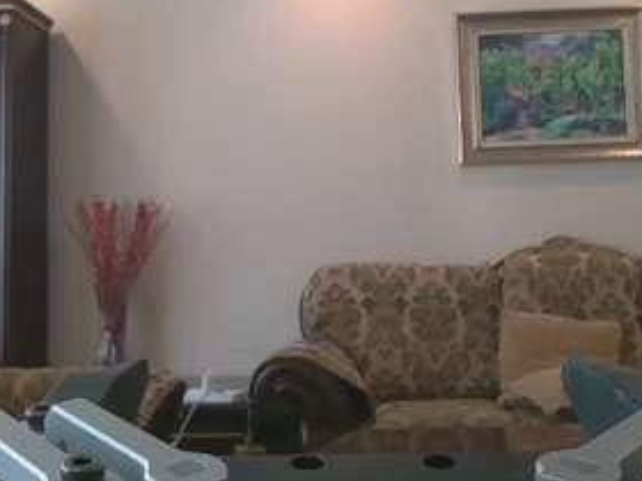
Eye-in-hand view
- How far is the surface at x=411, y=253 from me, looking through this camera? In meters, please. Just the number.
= 3.82
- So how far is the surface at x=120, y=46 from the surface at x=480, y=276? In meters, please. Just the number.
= 1.87
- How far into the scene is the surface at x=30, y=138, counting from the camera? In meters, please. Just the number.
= 3.78
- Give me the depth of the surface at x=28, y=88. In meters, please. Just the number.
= 3.75
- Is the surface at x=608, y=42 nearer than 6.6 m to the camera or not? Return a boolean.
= true
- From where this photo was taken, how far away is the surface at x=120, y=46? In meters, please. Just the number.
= 3.97
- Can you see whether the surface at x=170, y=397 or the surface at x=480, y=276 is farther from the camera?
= surface at x=480, y=276
